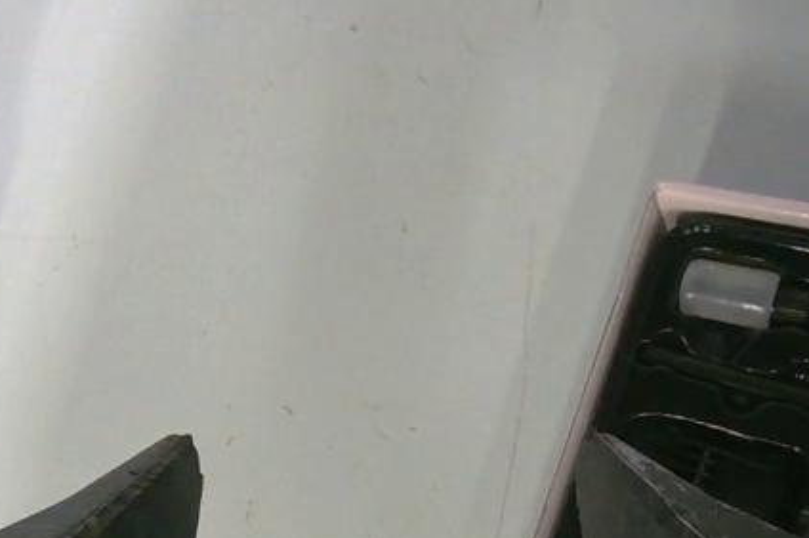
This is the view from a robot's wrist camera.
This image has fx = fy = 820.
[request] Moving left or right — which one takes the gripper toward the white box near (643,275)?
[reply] Right
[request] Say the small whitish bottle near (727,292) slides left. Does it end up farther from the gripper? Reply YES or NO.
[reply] NO
